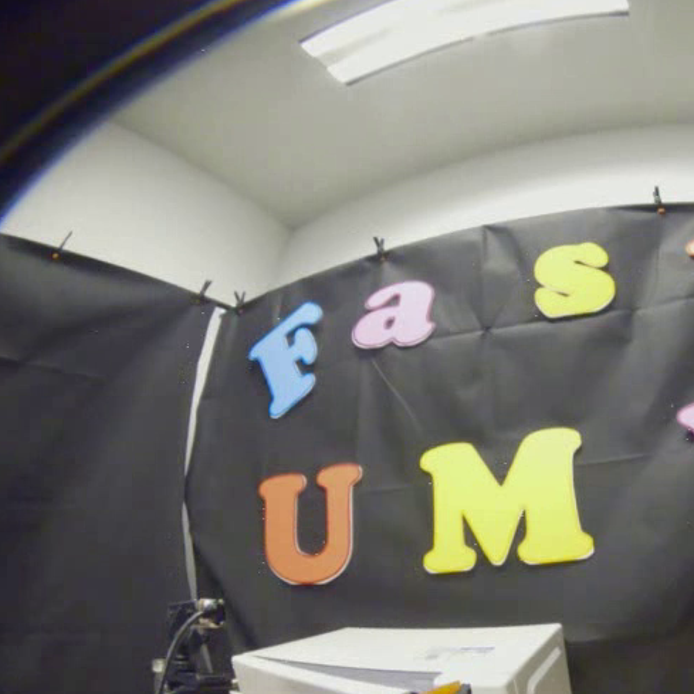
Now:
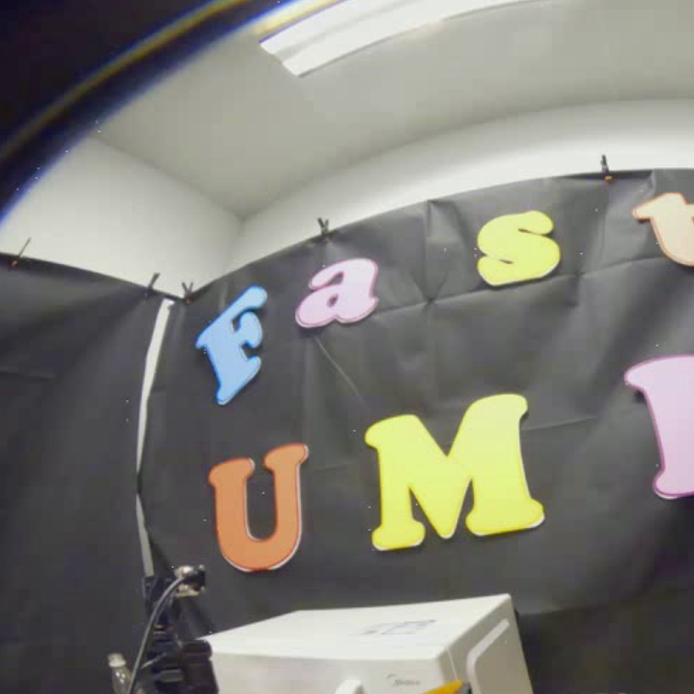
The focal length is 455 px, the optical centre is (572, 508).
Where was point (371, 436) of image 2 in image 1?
[425, 461]
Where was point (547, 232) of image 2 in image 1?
[602, 265]
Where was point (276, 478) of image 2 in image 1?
[328, 496]
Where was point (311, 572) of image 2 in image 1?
[361, 591]
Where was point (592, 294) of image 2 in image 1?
[646, 331]
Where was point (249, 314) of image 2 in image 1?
[303, 330]
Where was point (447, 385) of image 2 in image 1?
[503, 415]
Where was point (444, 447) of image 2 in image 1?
[499, 477]
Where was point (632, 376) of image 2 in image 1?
[683, 416]
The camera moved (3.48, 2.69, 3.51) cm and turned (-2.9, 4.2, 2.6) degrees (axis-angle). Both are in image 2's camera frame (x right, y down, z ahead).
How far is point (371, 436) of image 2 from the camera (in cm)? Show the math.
Match in image 1: (425, 461)
Lens distortion: too large to triangulate
Depth by eye ≈ 91.1 cm
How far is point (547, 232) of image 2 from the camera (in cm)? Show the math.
Match in image 1: (602, 265)
Lens distortion: too large to triangulate
Depth by eye ≈ 92.6 cm
